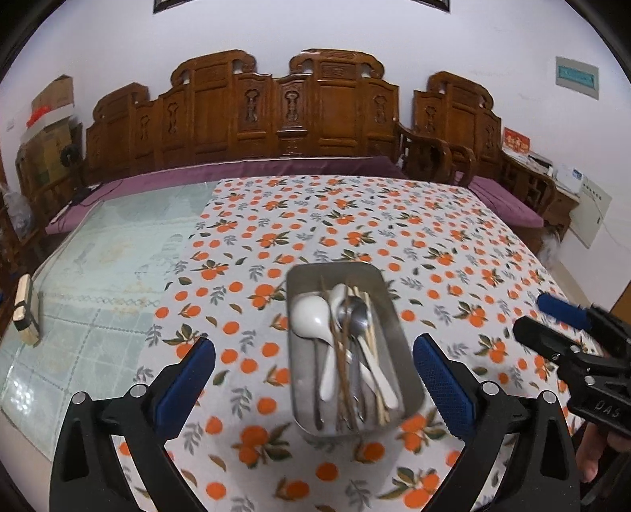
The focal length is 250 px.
Going by depth from the camera, is the spot at x=284, y=62 the nearer one relative to the spot at x=119, y=274?
Answer: nope
Going by depth from the camera, is the spot at x=298, y=147 the nearer one relative to the spot at x=432, y=349?
Answer: nope
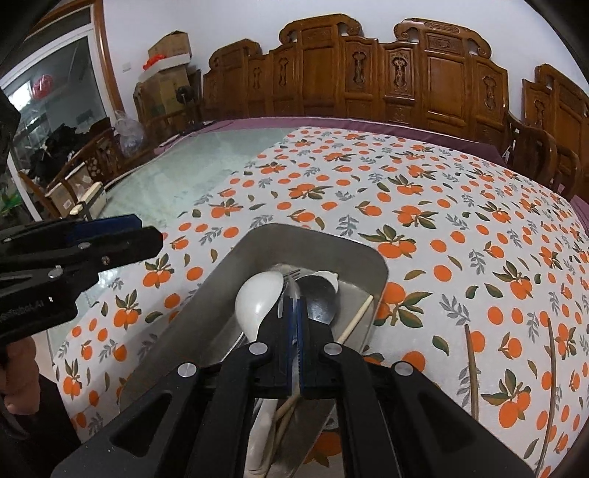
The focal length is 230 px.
Going by depth from the camera, is the spot at x=266, y=239 the nearer one relative to the spot at x=305, y=401?
Answer: nope
Going by depth from the camera, is the spot at x=115, y=325 the nearer one relative to the spot at x=315, y=361?
Answer: nope
